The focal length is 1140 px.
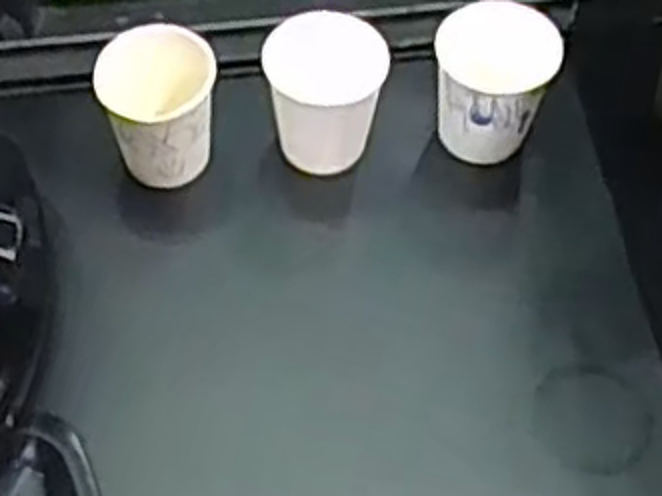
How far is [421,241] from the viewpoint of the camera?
68.5cm

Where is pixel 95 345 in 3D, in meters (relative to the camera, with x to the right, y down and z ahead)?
(-0.132, 0.055, 0.632)

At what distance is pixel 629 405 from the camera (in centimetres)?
61.6

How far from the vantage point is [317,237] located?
0.690m

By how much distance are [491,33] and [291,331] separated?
204 millimetres

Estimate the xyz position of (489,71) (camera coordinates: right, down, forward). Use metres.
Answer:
(0.089, -0.100, 0.651)

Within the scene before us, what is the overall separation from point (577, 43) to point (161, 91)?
26.6 centimetres

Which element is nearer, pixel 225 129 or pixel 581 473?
pixel 581 473

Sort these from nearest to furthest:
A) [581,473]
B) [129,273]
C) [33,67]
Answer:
[581,473], [129,273], [33,67]

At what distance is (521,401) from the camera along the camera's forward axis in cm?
62.5

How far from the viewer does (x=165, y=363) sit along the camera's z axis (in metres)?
0.634

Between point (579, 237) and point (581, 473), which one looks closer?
point (581, 473)

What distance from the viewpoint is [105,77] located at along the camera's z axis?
637mm

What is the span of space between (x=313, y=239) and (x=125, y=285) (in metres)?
0.117

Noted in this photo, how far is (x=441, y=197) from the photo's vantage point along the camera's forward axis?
699 mm

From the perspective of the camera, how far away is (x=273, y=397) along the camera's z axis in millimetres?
632

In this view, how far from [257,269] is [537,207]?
170 mm

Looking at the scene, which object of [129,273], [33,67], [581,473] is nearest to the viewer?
[581,473]

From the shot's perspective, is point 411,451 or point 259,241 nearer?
point 411,451

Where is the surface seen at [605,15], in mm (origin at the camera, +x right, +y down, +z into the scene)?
(168, -143, 716)

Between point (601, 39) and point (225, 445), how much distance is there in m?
0.342

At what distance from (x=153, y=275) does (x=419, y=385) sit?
16.7 centimetres

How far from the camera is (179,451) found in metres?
0.606
